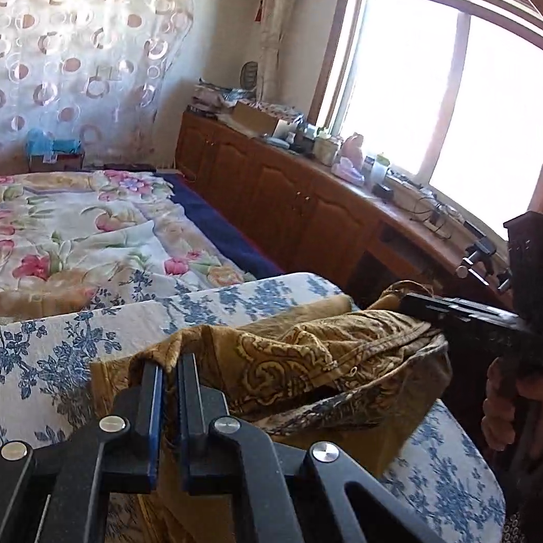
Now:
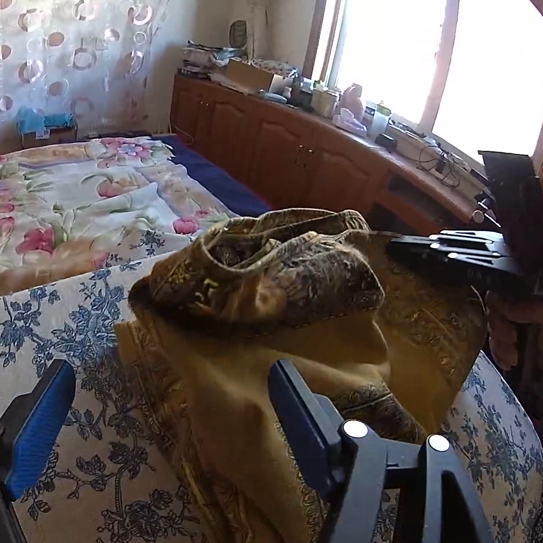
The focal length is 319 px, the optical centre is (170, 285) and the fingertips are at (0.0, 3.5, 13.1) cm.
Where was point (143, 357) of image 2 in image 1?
[110, 393]
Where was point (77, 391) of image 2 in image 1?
[53, 414]
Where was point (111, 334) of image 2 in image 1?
[87, 369]
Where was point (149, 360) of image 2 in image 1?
[115, 395]
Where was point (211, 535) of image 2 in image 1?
out of view
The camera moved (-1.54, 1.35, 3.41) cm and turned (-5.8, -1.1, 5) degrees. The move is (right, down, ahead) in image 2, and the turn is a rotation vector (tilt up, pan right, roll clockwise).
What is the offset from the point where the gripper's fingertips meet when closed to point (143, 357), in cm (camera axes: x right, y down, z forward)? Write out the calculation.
Match in image 1: (110, 393)
Lens distortion: too large to triangulate
Depth by eye ~ 17.8 cm
Right of the camera = (x - centre x) * depth / focal length = (143 - 170) * 17.8 / 319 = -1.5 cm
Down from the camera = (y - centre y) * depth / focal length = (357 - 285) * 17.8 / 319 = 4.0 cm
Offset = (right, down, depth) - fingertips = (-1.5, 4.0, 17.8) - (0.0, 3.5, 13.1) = (-1.5, 0.5, 4.7) cm
Between the fingers? no
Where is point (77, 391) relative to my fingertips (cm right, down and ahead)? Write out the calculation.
Match in image 1: (53, 414)
Lens distortion: too large to triangulate
Depth by eye ~ 16.8 cm
Right of the camera ~ -5.3 cm
Down from the camera ~ 6.0 cm
Offset = (right, down, depth) - fingertips = (-5.3, 6.0, 16.8) - (0.0, 3.5, 13.1) = (-5.3, 2.5, 3.7) cm
Between the fingers? no
